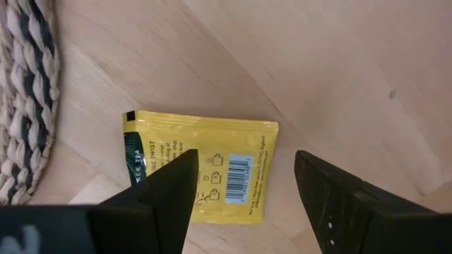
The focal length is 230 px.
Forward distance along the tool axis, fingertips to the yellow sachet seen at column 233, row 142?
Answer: 1.1 cm
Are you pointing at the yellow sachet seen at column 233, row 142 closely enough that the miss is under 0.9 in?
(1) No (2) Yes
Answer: (2) Yes
